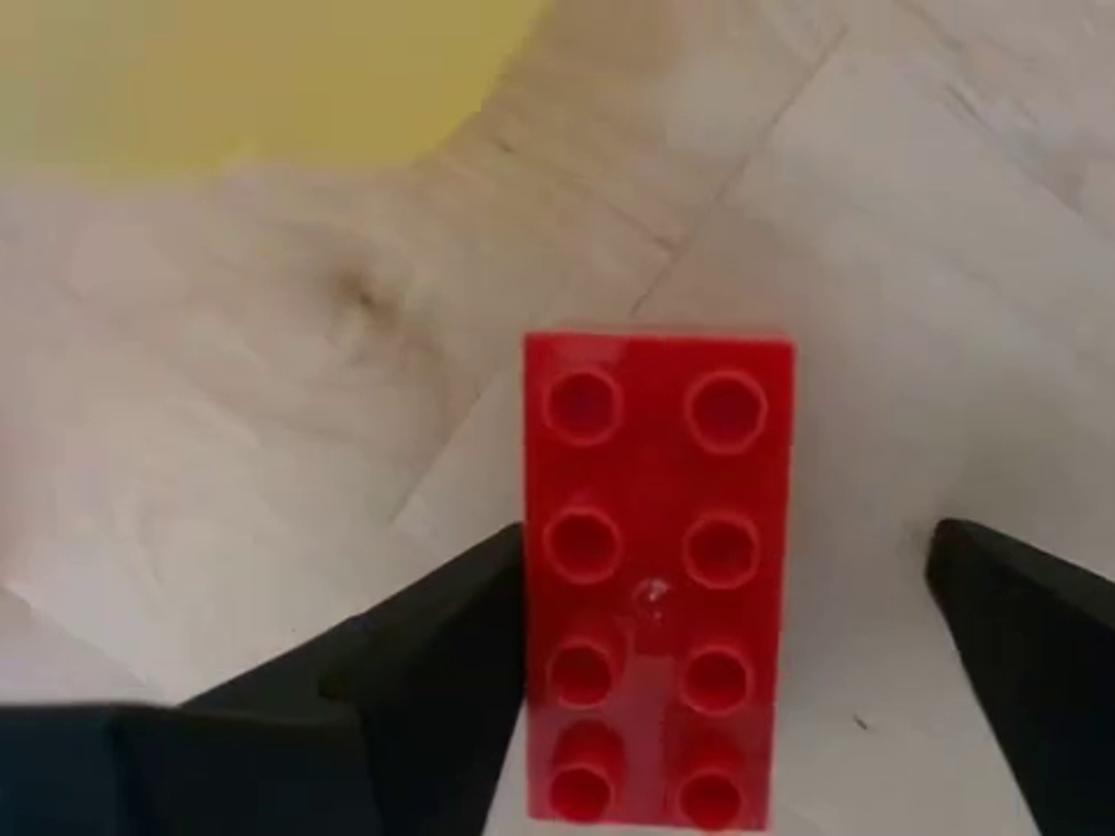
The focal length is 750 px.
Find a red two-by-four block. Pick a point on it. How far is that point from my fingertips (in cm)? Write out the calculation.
Where the fingertips would meet: at (743, 550), depth ≈ 10.9 cm
Red two-by-four block: at (658, 579), depth ≈ 9.1 cm
Ahead = object depth - fingertip depth = 9.1 - 10.9 = -1.8 cm
Right of the fingertips ≈ -1.2 cm
Down from the fingertips ≈ 0.0 cm
Distance = √(ahead² + right² + down²) = √((-1.8)² + (-1.2)² + 0.0²) = 2.2 cm
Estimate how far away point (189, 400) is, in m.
0.097
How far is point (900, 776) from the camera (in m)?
0.107
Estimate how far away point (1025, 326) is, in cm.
9.4
